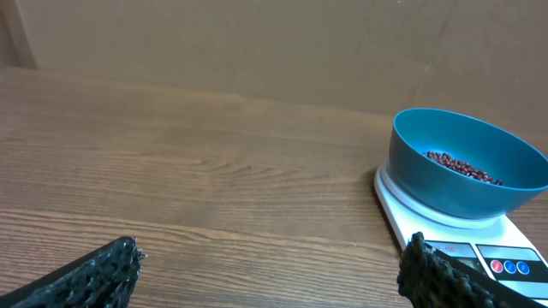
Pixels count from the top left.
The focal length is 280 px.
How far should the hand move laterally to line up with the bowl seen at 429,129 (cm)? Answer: Best guess: 22.0 cm to the right.
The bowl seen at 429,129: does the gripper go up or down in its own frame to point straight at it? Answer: To aim directly at the bowl seen at 429,129, the end effector must shift, in its own frame, down.
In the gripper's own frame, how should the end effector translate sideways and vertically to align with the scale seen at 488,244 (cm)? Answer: You'd move 23.4 cm to the right and 14.8 cm down.
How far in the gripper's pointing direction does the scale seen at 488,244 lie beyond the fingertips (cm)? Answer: I'd say 15.7 cm.
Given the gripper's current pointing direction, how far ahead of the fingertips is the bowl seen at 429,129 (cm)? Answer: The bowl seen at 429,129: 30.0 cm.
